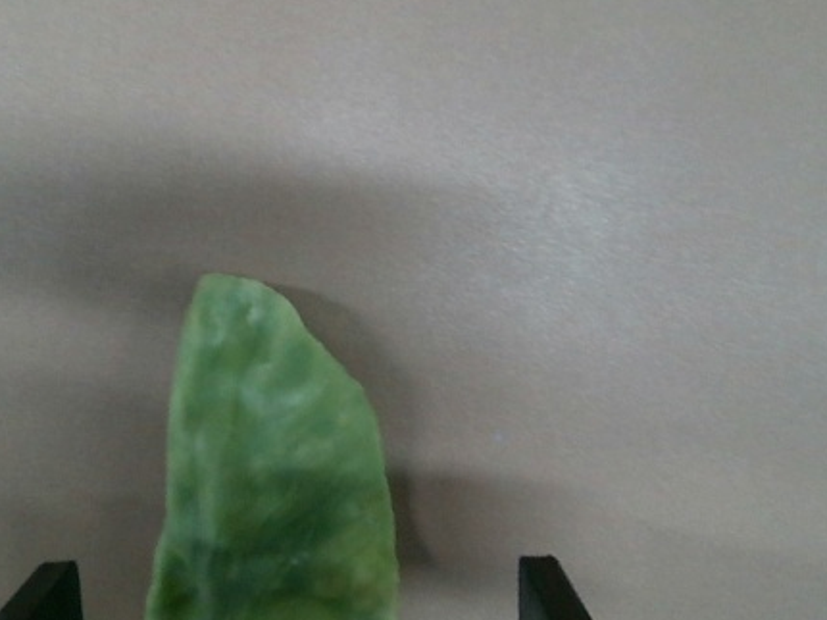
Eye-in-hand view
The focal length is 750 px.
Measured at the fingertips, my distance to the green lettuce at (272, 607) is 1.1 centimetres.
